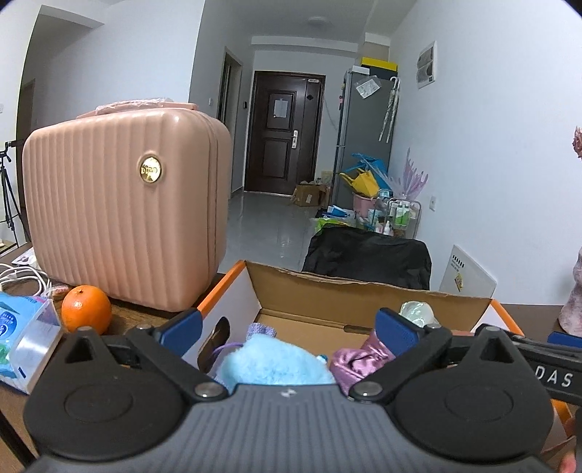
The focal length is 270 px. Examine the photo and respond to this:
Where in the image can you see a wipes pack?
(22, 334)

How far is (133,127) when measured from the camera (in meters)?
0.213

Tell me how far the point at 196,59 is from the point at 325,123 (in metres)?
2.563

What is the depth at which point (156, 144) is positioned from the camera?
0.219 m

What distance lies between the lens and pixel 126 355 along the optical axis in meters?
0.079

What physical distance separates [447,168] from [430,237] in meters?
0.436

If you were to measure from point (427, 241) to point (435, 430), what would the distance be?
174.5 centimetres

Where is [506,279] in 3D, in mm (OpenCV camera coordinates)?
(817, 138, 780)

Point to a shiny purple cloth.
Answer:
(360, 358)

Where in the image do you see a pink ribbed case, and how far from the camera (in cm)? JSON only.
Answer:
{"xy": [123, 217], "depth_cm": 24.7}

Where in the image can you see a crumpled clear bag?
(418, 313)

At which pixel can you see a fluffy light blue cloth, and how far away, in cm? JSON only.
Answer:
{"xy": [268, 363], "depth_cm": 16.2}

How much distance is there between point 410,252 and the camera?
98.2 cm

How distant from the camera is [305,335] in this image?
302mm

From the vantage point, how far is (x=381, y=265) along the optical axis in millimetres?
1020

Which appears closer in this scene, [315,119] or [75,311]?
[75,311]

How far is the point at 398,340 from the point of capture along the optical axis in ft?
0.359

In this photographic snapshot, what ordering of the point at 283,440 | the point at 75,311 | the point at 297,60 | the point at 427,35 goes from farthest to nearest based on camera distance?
the point at 297,60 > the point at 427,35 > the point at 75,311 > the point at 283,440

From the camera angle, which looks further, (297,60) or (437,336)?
(297,60)

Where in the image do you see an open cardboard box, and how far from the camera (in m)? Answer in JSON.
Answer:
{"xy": [363, 294], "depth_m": 0.299}

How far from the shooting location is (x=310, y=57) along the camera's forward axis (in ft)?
11.939

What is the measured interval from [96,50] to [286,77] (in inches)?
116.66

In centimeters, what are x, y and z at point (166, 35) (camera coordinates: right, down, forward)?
(-119.5, -201.6, 185.3)
